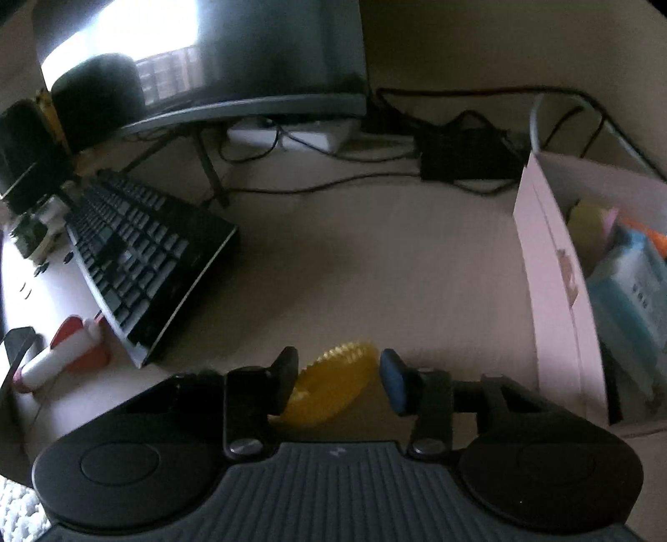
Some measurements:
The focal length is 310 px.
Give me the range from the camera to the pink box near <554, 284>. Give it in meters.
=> 0.151 meters
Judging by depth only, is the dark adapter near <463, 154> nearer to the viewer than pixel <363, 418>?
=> No
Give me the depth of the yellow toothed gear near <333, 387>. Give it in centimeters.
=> 15.8 centimeters
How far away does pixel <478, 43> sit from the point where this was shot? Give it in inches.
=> 8.6 inches
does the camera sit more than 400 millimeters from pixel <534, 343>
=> No
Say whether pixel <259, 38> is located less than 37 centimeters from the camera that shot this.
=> Yes
